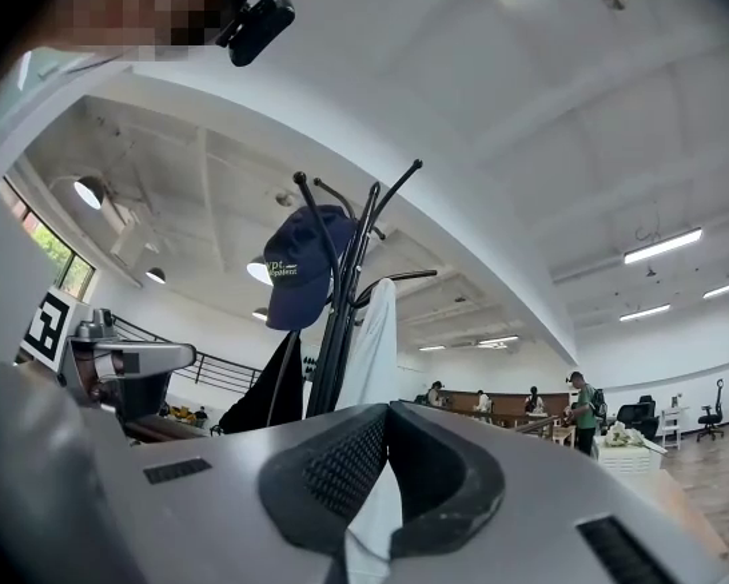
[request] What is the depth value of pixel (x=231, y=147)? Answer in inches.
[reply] Maybe 75.9 in.
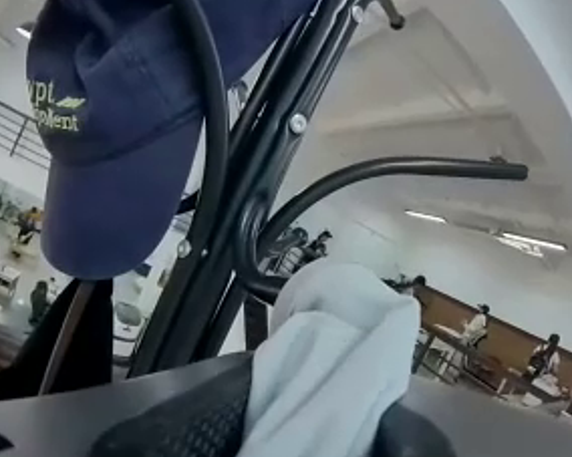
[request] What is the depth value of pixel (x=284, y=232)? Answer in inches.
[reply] Maybe 8.0 in.
